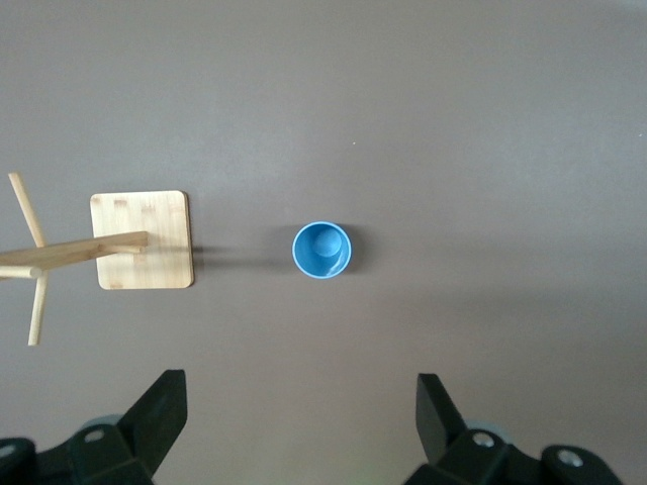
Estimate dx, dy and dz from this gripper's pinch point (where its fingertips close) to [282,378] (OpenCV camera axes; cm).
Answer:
(-6.5, 16.2, 50.2)

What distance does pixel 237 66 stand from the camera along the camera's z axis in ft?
1.986

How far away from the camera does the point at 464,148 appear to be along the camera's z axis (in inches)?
23.78

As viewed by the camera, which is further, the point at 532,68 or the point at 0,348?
the point at 0,348

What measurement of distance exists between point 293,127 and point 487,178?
12.32 inches

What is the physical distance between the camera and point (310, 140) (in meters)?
0.614

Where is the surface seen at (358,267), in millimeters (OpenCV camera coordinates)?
(51, 33, 636)

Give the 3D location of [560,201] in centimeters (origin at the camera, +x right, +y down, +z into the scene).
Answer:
(36.6, -7.1, 60.8)

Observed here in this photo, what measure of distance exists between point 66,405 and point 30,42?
2.008 feet

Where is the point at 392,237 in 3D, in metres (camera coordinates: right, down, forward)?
(0.106, -0.014, 0.627)

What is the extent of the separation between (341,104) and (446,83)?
0.163 meters

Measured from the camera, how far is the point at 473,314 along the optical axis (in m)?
0.636

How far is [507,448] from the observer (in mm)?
103

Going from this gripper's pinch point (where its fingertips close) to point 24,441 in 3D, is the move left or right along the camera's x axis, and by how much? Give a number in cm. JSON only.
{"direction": "left", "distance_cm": 7.1}

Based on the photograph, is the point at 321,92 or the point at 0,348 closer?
the point at 321,92

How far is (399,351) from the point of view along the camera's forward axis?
650 mm

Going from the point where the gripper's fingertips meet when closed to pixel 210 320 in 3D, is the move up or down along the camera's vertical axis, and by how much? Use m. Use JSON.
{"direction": "down", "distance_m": 0.063}

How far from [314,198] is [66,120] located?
423 mm

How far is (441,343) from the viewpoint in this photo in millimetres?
645

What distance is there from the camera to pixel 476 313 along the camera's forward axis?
636 millimetres

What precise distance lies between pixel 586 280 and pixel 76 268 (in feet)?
2.763

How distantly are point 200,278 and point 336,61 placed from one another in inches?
16.07

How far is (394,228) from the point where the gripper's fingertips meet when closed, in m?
0.484

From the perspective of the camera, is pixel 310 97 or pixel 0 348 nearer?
pixel 310 97

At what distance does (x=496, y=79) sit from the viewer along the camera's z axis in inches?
23.19
